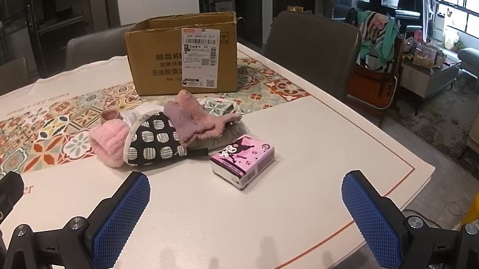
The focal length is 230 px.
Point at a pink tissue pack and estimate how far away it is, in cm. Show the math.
Pixel: (247, 157)
Edge pixels: (229, 144), (257, 175)
Apparent size = sqrt((257 - 229)**2 + (175 - 144)**2) = 42 px
Physical size ~ 5.5 cm
Depth = focal length * physical size / apparent size = 230 * 5.5 / 42 = 30.1 cm
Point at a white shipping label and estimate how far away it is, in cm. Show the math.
Pixel: (198, 42)
Edge pixels: (181, 58), (218, 58)
Apparent size = 218 - 181 = 37 px
Physical size ~ 7.3 cm
Depth = focal length * physical size / apparent size = 230 * 7.3 / 37 = 45.4 cm
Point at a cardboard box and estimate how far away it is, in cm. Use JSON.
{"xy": [165, 66], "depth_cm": 45.6}
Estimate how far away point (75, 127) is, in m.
0.387
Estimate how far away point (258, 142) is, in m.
0.309
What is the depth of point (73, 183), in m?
0.263
